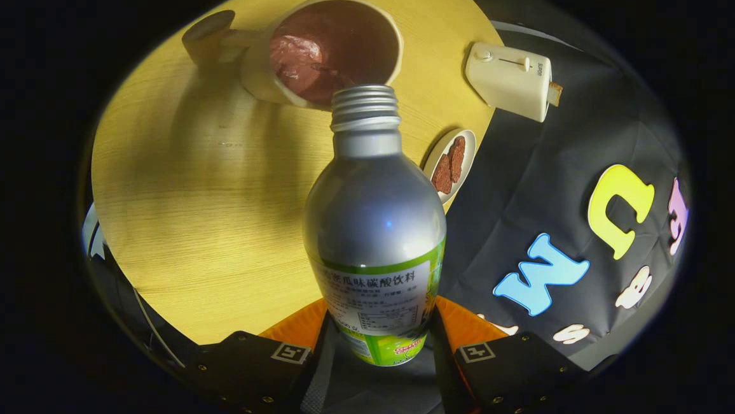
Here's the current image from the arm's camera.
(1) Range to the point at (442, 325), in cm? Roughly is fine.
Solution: roughly 9 cm
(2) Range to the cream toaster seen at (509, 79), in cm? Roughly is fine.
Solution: roughly 23 cm
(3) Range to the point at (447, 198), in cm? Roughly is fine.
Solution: roughly 52 cm
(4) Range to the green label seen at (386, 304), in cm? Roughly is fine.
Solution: roughly 8 cm
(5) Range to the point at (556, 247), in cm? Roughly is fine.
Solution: roughly 45 cm
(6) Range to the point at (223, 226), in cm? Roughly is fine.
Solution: roughly 21 cm
